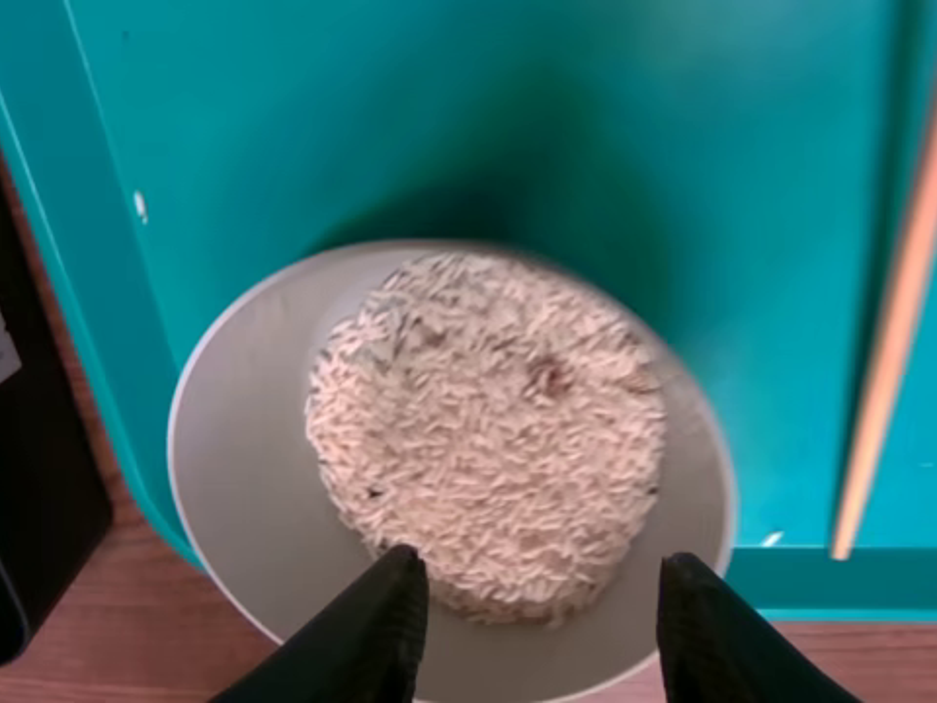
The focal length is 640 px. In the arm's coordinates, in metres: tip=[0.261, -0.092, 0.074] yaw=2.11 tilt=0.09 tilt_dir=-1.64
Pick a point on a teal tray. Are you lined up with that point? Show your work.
Teal tray: at (666, 139)
Spot straight below the gripper: (562, 383)
Gap right in the image ≈ 0.022 m
Gap up in the image ≈ 0.057 m
Image right, in the arm's axes = (cos(yaw), sin(yaw)) = (cos(2.11), sin(2.11)) = (-0.513, 0.858)
Image up, in the arm's axes = (-sin(yaw), cos(yaw)) = (-0.858, -0.513)
Move = gap right · image right + gap up · image up = 0.022 · (-0.513, 0.858) + 0.057 · (-0.858, -0.513) = (-0.060, -0.010) m
New position = tip + move = (0.261, -0.092) + (-0.060, -0.010) = (0.201, -0.102) m
Length of the move = √((-0.060)² + (-0.010)²) = 0.061 m
Lined up (within 0.02 m)? 0.061 ≥ 0.02, so no
